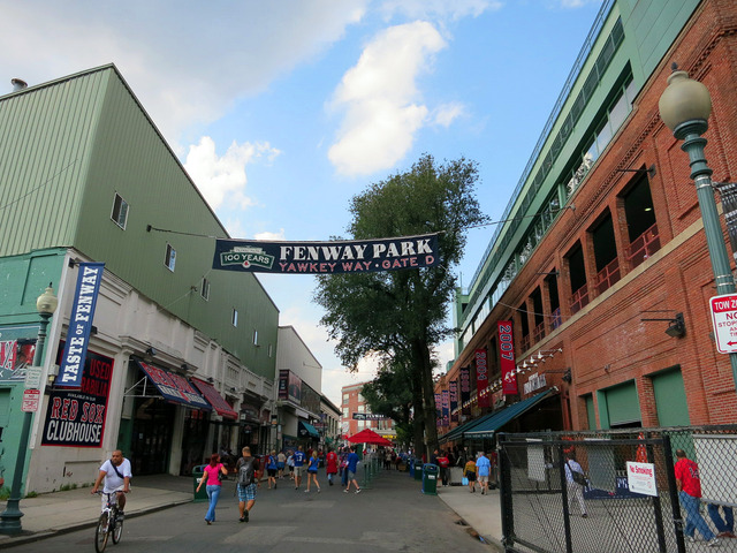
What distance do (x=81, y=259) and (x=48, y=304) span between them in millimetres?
5761

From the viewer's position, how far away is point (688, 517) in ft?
19.6

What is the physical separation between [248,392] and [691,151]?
34.4 meters

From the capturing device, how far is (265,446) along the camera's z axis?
4325 cm

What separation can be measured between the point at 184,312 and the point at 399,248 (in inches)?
570

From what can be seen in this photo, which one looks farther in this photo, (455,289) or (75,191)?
(455,289)

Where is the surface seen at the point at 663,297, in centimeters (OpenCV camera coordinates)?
(780, 56, 1398)

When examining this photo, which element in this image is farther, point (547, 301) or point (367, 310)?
point (367, 310)

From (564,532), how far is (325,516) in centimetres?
800

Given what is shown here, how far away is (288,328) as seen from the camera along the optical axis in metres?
51.8

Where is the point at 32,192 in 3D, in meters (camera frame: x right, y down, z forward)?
(-10.90, -2.71, 17.20)

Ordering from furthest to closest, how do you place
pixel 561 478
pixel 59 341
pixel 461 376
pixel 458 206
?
1. pixel 461 376
2. pixel 458 206
3. pixel 59 341
4. pixel 561 478

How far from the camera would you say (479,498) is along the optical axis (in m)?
18.9

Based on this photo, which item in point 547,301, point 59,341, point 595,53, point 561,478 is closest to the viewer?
point 561,478

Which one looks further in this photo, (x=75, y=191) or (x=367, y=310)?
(x=367, y=310)

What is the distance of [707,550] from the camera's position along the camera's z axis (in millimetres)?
5945

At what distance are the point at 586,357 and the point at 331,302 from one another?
15.6 metres

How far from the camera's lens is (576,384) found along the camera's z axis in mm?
20156

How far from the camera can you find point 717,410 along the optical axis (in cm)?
1156

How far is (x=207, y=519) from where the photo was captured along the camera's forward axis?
11.7m

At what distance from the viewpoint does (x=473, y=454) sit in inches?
1623

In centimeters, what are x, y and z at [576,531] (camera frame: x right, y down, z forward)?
(266, 327, 679)

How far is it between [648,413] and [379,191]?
60.4 ft
